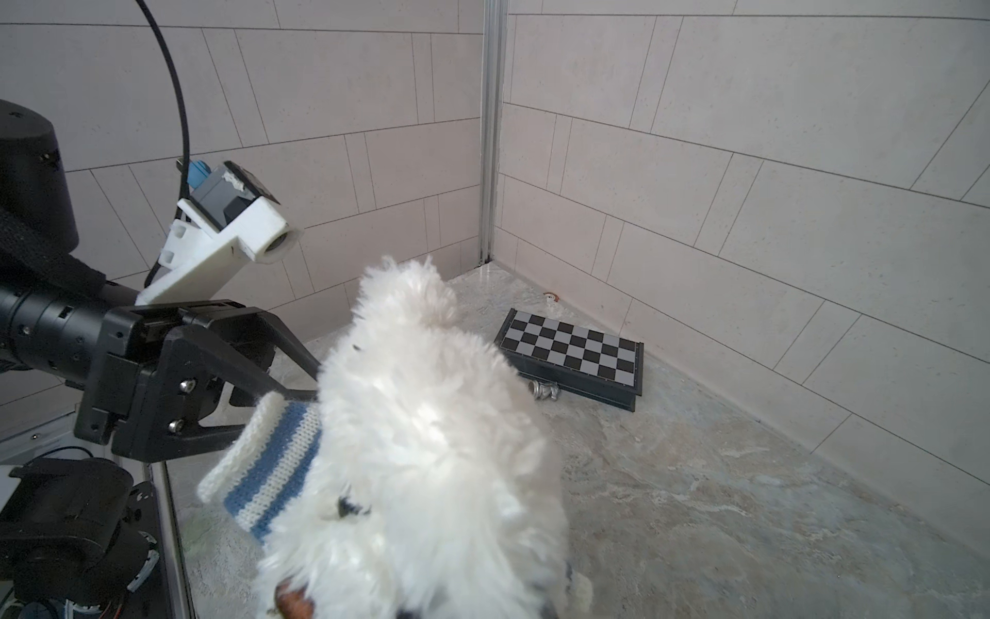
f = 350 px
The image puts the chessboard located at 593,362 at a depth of 579 millimeters.
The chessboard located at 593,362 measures 119 millimeters across.
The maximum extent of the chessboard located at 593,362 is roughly 244 millimeters.
